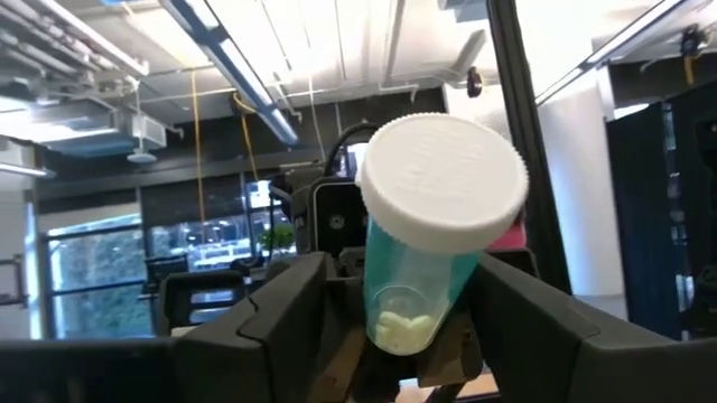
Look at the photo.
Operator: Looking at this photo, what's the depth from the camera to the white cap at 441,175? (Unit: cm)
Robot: Its depth is about 5 centimeters.
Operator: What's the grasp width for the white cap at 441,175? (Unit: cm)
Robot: Probably around 2 centimeters.
